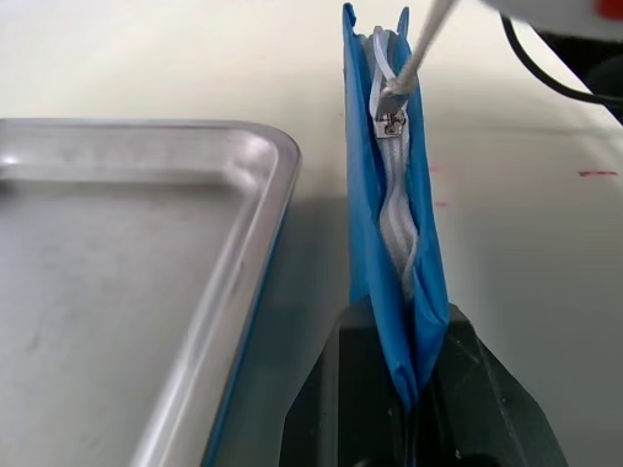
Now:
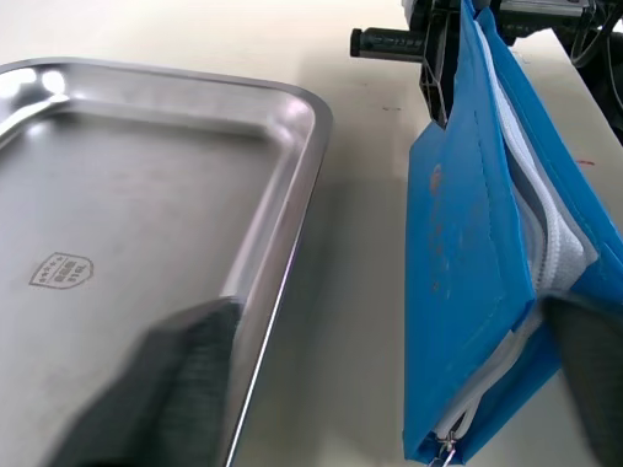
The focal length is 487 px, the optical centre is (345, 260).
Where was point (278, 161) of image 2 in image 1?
[240, 210]
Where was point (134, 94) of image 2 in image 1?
[72, 152]
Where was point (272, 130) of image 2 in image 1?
[232, 176]
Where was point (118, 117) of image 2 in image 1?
[57, 180]
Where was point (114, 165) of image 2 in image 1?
[45, 236]
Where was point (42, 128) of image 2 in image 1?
out of view
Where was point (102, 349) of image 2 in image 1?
out of view
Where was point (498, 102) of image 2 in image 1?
moved
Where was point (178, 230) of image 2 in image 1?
[115, 310]
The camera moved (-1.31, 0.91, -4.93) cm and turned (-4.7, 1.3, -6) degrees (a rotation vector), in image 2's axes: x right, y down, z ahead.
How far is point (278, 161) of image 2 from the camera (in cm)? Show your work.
Same point in image 1: (240, 210)
Lens distortion: small
With the camera's turn undone = (240, 210) rotated by (4.7, -1.3, 6) degrees = (235, 157)
Disparity in x = 235 - 278 = -43 px
Pixels from centre = 235 - 345 = -110 px
Depth = (focal length · move right - pixels from centre · move ahead) / disparity = (487 · (-1.31) - (-110) · (-4.93)) / (-43) = (-637.97 - 542.3) / (-43) = -1180.27 / (-43) = 27.4 cm
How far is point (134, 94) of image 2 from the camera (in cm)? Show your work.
Same point in image 1: (72, 152)
Lens distortion: small
With the camera's turn undone = (72, 152) rotated by (4.7, -1.3, 6) degrees = (66, 78)
Disparity in x = 66 - 134 = -68 px
Pixels from centre = 66 - 345 = -279 px
Depth = (focal length · move right - pixels from centre · move ahead) / disparity = (487 · (-1.31) - (-279) · (-4.93)) / (-68) = (-637.97 - 1375.47) / (-68) = -2013.44 / (-68) = 29.6 cm
